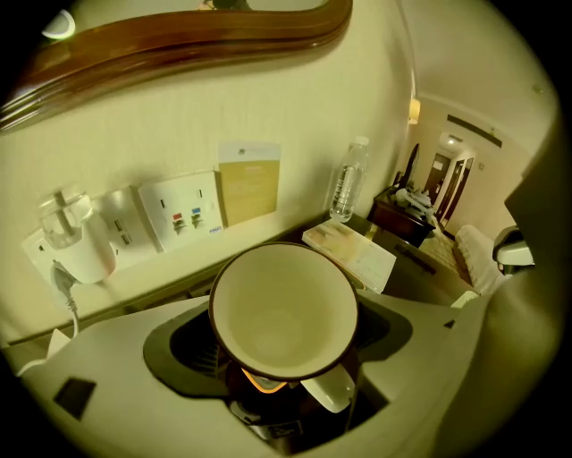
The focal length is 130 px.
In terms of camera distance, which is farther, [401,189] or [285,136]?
[401,189]

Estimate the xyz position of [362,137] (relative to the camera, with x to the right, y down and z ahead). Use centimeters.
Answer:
(18.3, -20.2, 24.5)

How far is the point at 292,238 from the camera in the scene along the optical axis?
0.301 m

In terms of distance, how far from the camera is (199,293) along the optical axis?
7.98 inches

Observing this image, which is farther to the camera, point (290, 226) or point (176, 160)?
point (290, 226)

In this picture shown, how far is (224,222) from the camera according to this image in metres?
0.195

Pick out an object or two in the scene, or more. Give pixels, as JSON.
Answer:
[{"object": "white cup", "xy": [283, 309]}]

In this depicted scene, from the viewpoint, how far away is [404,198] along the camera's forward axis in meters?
0.758

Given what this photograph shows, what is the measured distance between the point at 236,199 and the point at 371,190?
87.6 centimetres

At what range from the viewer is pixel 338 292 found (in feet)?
0.277

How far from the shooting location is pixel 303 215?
1.089 feet

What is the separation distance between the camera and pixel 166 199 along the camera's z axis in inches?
4.83

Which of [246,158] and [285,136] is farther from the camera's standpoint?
[285,136]

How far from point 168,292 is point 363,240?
1.272 feet

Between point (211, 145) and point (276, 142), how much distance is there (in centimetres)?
9.8

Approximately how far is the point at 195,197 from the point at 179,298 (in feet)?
0.593

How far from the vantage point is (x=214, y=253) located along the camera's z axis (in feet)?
0.679

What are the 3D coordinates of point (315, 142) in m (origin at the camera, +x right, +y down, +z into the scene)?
(0.068, -0.167, 0.239)
